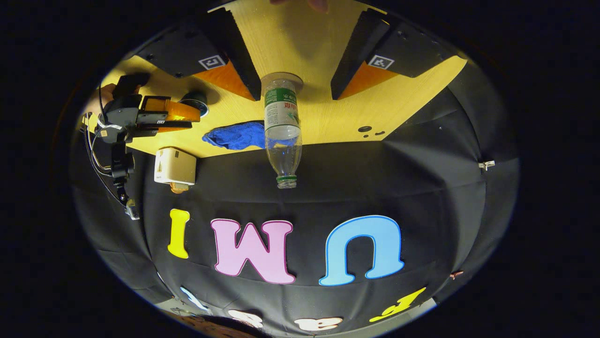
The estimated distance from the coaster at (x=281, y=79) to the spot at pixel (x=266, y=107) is 7.9 centimetres.
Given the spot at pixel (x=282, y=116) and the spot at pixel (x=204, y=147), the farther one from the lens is the spot at pixel (x=204, y=147).
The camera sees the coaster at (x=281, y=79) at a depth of 24.9 centimetres.
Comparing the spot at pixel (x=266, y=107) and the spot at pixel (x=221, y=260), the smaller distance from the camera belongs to the spot at pixel (x=266, y=107).
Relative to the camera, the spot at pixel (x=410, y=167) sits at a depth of 51.6 centimetres.
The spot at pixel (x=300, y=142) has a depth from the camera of 23.4 centimetres.
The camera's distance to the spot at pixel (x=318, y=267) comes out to 41.7 centimetres.
